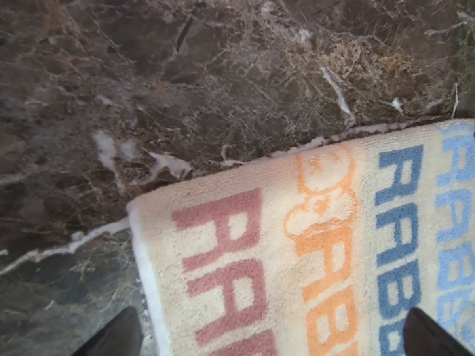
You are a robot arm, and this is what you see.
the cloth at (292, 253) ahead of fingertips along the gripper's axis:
6.2 cm
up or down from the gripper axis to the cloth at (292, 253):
down
